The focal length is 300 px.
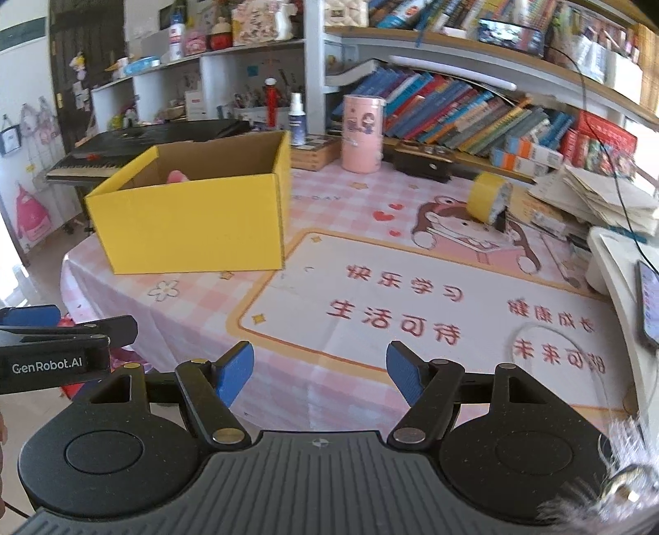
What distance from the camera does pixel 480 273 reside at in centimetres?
35.5

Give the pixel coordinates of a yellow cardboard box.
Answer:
[190, 222]

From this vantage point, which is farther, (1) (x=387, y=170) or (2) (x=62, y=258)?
(2) (x=62, y=258)

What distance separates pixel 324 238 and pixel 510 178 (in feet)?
1.715

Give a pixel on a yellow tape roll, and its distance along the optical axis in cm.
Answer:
[488,202], 41.6 cm

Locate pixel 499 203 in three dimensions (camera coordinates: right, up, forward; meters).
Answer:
(0.308, 0.119, 0.448)

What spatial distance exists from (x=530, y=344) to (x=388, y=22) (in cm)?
72.5

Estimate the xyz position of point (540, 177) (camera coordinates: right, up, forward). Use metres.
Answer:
(0.527, 0.226, 0.560)

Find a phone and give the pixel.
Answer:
[647, 305]

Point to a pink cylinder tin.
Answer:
[363,134]

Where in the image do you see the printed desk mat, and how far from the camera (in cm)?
(412, 313), 30.5 cm

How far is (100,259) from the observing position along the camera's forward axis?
38.6 cm

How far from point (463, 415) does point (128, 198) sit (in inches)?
14.96

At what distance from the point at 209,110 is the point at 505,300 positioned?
3.282ft

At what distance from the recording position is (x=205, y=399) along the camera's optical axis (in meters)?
0.070

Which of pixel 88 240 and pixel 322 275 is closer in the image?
pixel 322 275

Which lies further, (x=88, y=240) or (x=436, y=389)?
(x=88, y=240)

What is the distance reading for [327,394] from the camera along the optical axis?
0.805 feet

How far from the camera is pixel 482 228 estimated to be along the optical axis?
1.472 feet

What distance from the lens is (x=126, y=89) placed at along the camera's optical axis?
112.1cm

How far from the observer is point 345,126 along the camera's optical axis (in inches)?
22.82

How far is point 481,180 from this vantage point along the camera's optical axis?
0.425 meters
